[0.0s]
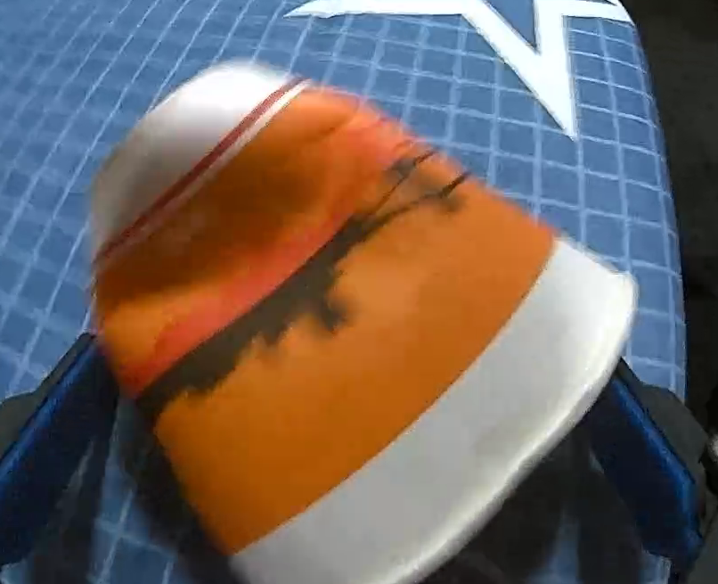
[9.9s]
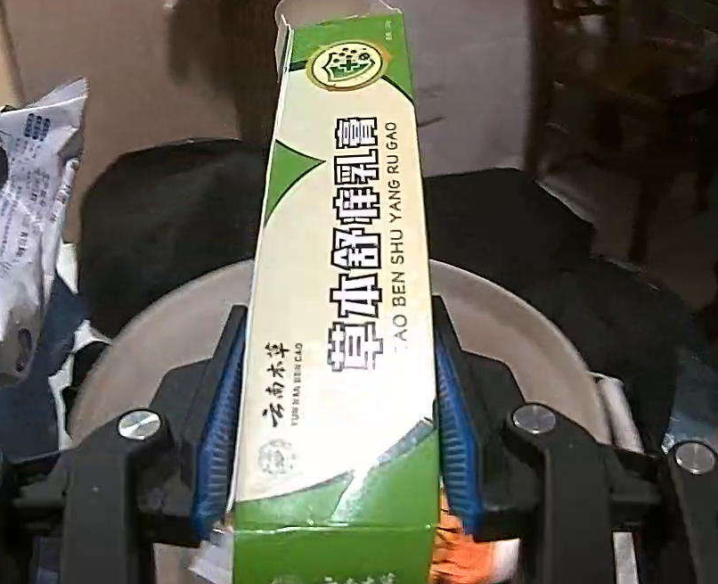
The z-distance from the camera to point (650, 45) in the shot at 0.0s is 46.8 cm.
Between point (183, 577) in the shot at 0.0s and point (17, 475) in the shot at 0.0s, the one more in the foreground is point (17, 475) in the shot at 0.0s.
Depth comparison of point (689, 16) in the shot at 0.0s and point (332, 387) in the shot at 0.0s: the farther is point (689, 16) in the shot at 0.0s.
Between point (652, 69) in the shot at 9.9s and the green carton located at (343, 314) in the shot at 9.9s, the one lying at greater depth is point (652, 69) in the shot at 9.9s.
